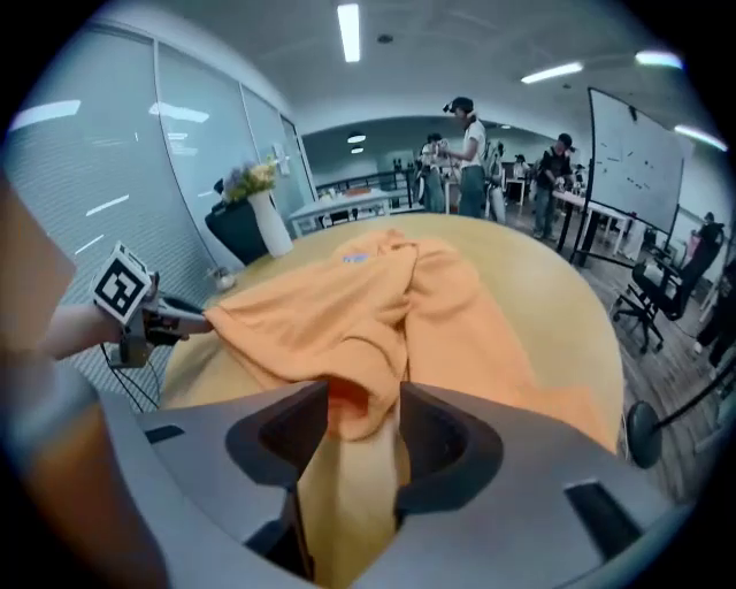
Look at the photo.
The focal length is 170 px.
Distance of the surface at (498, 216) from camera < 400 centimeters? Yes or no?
Yes.

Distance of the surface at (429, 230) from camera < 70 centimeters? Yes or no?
Yes.

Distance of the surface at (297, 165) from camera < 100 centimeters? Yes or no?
No.

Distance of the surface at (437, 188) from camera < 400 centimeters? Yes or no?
Yes.

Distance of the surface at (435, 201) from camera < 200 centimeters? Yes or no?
No.

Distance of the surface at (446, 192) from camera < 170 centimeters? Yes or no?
No.

